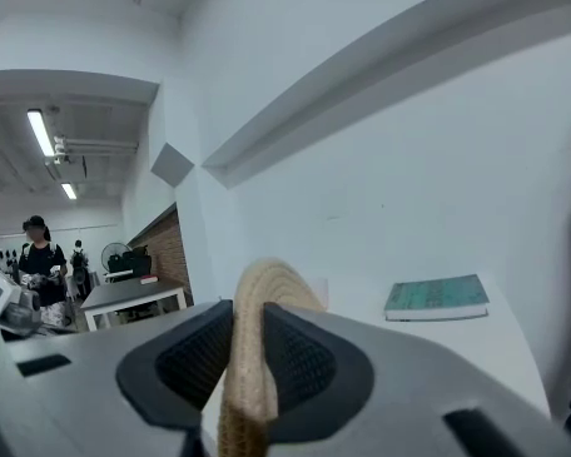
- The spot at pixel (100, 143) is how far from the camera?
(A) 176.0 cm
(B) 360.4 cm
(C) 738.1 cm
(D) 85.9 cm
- A
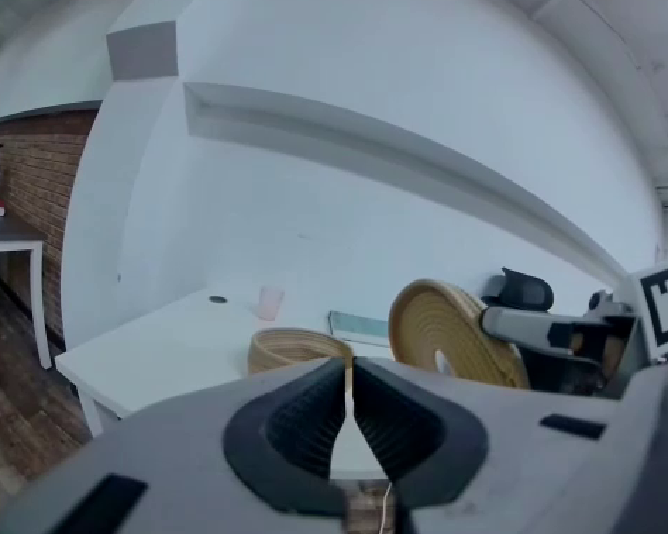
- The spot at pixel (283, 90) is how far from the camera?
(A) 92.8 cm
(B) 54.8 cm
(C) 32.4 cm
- B
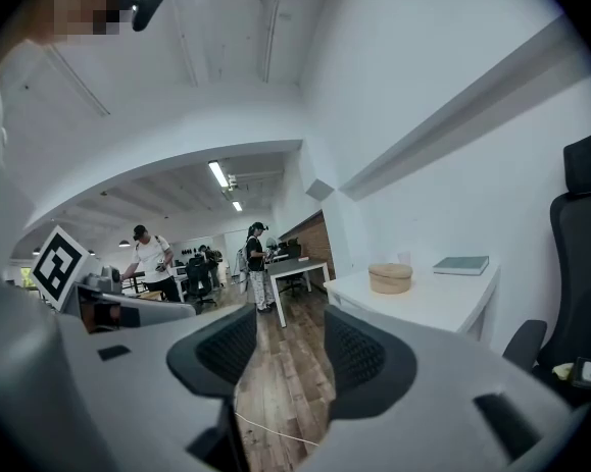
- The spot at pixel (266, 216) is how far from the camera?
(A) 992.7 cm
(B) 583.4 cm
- B
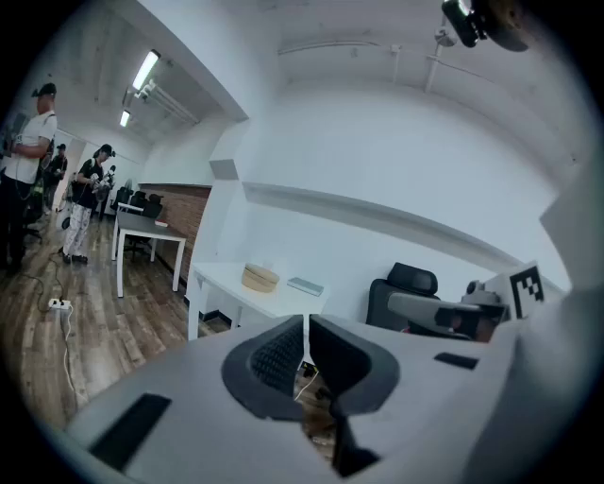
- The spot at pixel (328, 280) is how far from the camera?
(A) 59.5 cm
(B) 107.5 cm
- B
